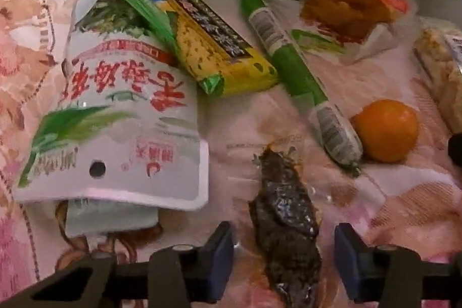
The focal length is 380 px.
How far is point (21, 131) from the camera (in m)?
0.159
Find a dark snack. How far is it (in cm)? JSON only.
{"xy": [287, 236], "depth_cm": 13.9}
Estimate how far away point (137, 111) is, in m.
0.158
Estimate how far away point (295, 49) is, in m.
0.208
